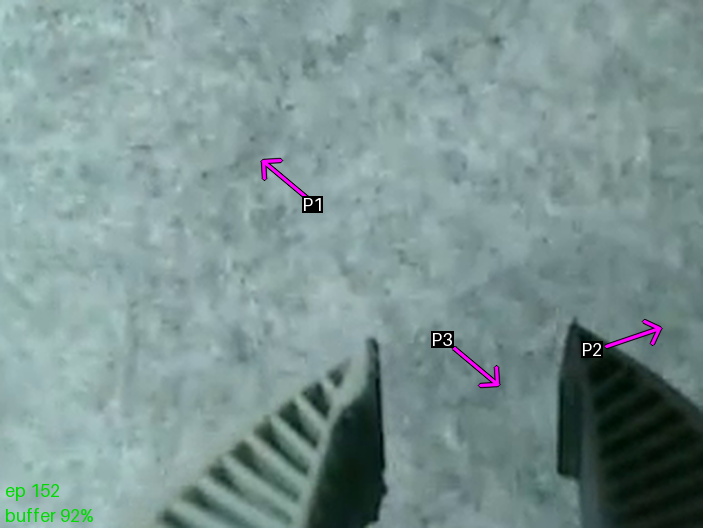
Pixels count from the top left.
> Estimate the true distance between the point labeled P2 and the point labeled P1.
Approx. 67mm
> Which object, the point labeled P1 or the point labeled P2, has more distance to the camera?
The point labeled P1
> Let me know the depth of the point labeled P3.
Approx. 146mm
